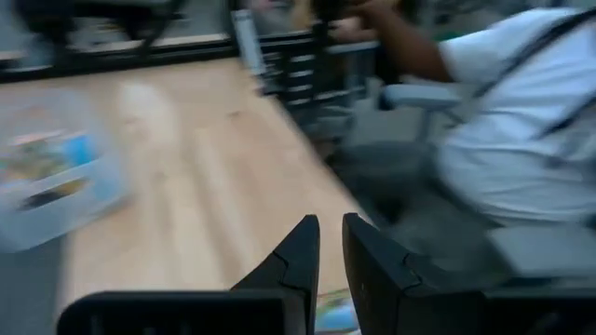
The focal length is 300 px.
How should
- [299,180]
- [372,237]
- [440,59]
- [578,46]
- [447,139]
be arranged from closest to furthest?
[372,237]
[299,180]
[578,46]
[440,59]
[447,139]

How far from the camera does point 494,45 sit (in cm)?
64.3

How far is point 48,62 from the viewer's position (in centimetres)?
60.6

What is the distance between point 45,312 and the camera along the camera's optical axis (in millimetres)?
275

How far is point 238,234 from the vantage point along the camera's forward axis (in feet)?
1.164

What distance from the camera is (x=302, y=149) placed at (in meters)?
0.483

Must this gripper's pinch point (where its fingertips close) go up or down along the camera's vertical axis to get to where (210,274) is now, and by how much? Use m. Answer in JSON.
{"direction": "down", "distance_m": 0.090}

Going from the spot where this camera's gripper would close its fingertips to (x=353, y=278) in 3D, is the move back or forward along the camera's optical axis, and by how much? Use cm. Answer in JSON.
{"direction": "back", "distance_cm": 1.8}

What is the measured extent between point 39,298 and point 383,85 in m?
1.627

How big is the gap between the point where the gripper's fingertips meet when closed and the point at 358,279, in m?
0.027

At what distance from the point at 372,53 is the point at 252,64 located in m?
1.025

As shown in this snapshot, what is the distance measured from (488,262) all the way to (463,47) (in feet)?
1.545

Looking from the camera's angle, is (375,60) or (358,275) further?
(375,60)

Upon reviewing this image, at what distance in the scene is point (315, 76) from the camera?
34.10 inches

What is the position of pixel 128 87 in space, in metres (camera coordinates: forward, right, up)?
(0.598, -0.345, 0.165)

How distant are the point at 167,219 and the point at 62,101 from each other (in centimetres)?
37.8

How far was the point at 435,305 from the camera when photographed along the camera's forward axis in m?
0.047

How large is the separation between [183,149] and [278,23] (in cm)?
124.7

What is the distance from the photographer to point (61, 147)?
0.387 m

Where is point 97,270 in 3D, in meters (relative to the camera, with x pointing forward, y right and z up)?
(0.309, -0.210, -0.103)

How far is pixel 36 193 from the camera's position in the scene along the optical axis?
29.0cm

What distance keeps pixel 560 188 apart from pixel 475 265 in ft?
0.773

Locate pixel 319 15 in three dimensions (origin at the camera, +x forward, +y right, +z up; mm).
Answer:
(790, 51, 409)

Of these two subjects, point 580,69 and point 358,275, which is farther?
point 580,69

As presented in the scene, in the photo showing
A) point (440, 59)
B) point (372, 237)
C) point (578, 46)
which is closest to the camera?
point (372, 237)

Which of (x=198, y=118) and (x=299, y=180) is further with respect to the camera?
(x=198, y=118)

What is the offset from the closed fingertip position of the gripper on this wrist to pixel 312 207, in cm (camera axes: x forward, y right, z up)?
(28.2, 0.5, -2.9)
